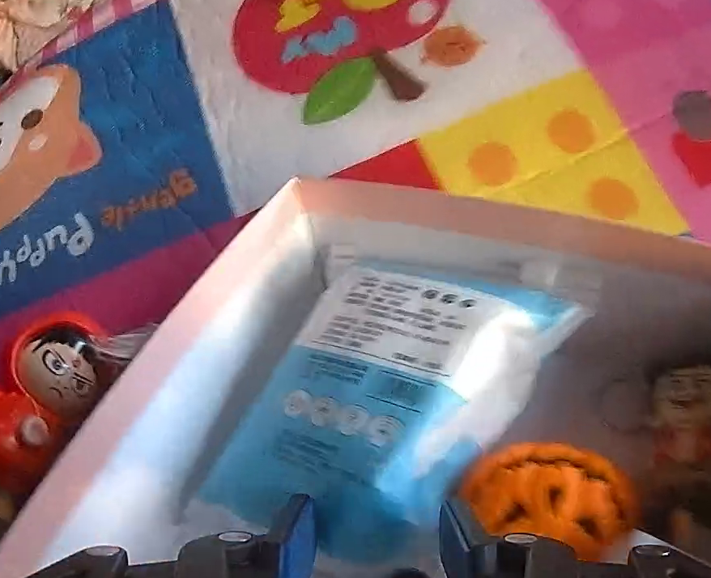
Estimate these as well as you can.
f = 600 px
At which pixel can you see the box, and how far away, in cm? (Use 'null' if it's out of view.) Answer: 141,387, 17.0 cm
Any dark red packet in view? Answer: no
